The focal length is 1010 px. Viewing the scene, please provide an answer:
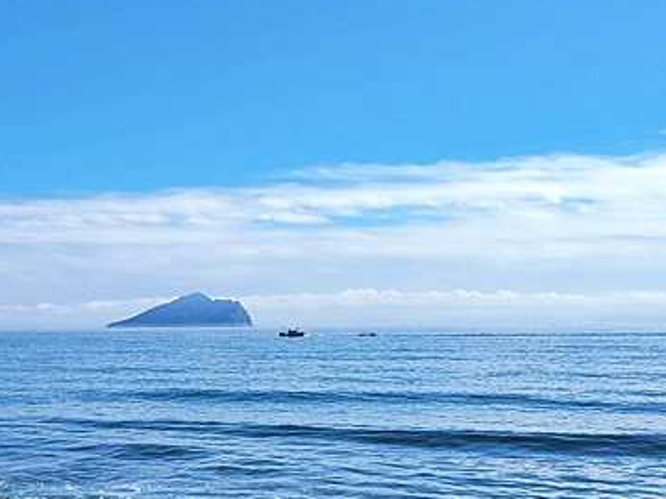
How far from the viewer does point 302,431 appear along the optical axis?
19064 millimetres

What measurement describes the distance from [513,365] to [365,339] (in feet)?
38.9

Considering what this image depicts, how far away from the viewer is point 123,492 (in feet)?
45.1

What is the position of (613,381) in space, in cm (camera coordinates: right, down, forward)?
(676, 326, 2585)

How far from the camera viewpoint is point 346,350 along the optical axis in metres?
35.2

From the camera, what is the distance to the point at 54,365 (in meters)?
31.2

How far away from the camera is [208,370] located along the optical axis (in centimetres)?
2769

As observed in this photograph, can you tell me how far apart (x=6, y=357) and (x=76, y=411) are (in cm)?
1479

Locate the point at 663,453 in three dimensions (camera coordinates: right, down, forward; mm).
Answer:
(5468, 3445, 17808)

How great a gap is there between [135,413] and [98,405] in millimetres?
1488

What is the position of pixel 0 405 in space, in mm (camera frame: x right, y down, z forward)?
(-7602, 3597, 22400)

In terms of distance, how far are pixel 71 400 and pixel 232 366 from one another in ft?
21.6

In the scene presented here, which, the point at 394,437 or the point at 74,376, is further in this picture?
the point at 74,376

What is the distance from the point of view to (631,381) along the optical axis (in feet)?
85.0

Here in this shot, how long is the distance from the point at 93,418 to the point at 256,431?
3590 millimetres

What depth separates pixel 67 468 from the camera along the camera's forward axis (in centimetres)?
1543

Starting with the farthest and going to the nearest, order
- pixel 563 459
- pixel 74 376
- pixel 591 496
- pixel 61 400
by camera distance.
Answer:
pixel 74 376 → pixel 61 400 → pixel 563 459 → pixel 591 496

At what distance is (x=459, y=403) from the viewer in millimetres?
22404

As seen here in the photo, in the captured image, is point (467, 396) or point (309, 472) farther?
point (467, 396)

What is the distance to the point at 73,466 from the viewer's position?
15570 millimetres

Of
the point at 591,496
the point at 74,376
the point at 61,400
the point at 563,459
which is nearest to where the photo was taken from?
the point at 591,496

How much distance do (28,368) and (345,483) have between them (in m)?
18.0

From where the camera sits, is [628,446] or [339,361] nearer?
[628,446]
